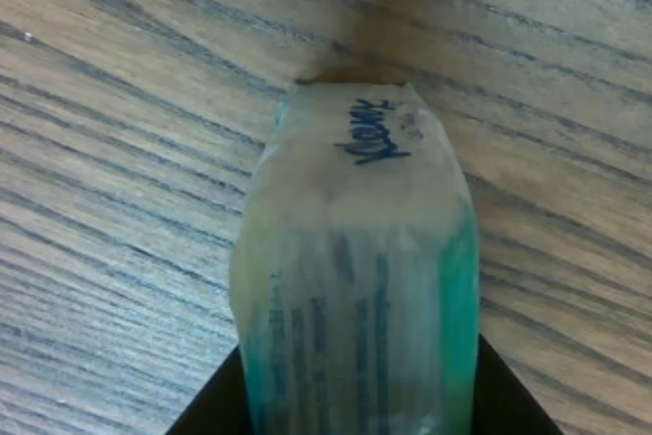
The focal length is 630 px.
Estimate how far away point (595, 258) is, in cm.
11.8
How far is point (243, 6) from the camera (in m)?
0.106
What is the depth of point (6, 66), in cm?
10.9
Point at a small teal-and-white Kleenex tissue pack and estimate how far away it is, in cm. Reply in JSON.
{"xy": [354, 276], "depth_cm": 6.7}
